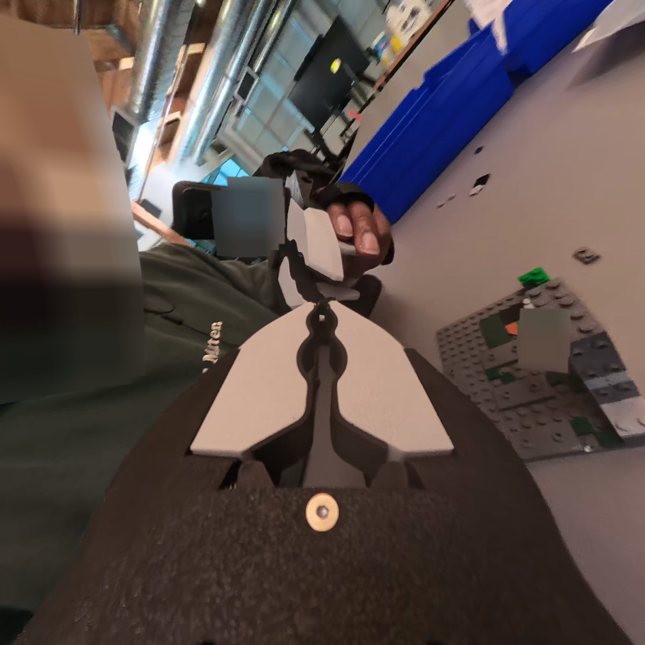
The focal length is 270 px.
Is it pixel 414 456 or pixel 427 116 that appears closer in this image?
pixel 414 456

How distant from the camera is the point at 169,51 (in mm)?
3038

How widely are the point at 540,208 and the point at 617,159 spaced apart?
0.058 meters

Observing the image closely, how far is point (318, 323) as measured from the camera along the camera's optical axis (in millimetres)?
125

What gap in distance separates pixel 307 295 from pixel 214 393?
0.341ft

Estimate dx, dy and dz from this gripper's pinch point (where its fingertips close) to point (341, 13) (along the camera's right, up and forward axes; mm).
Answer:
(343, 5585, 4756)

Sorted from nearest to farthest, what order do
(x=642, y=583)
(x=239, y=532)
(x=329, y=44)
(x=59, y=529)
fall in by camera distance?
(x=239, y=532)
(x=642, y=583)
(x=59, y=529)
(x=329, y=44)

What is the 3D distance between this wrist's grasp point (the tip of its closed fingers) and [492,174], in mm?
357

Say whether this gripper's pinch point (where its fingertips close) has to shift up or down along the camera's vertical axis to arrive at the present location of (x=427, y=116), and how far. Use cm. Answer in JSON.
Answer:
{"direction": "up", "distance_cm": 31.3}

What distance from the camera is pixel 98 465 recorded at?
232 millimetres

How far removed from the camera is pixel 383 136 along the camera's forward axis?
0.609 meters

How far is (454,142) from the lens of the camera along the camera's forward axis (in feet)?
1.481

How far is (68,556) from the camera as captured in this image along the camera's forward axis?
0.632 feet

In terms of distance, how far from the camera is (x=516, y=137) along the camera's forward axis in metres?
0.361

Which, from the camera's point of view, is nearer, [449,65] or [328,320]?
[328,320]

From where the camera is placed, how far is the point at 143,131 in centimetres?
351.5

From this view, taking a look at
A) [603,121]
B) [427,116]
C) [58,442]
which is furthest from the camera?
[427,116]

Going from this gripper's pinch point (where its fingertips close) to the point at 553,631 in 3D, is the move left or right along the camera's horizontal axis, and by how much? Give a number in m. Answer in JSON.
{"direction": "right", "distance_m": 0.032}

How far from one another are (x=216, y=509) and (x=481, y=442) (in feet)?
0.198

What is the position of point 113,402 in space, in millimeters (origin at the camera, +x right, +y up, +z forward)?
(-202, -77, 262)

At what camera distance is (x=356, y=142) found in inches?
43.31

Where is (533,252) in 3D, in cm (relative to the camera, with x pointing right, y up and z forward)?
(18.7, 6.2, 24.0)

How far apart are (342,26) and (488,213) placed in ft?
20.314

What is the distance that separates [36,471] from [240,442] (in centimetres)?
27.1

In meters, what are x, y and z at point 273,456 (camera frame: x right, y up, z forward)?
(-0.012, -0.034, 0.068)

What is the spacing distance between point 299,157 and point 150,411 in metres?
1.594

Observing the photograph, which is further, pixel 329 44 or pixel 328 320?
pixel 329 44
